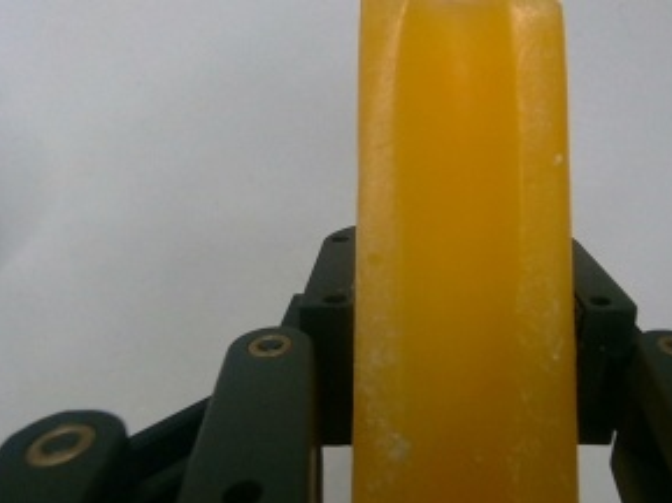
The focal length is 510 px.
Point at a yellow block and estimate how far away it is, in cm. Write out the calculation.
Pixel: (463, 429)
Edge pixels: (356, 279), (570, 279)
Size in the image = 570 - 356 = 214 px
Real size ≈ 3.2 cm
Distance from the camera = focal length × real size / size in the image = 510 × 3.2 / 214 = 7.6 cm
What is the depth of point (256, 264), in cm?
18.7
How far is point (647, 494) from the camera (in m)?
0.07
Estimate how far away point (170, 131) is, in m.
0.20
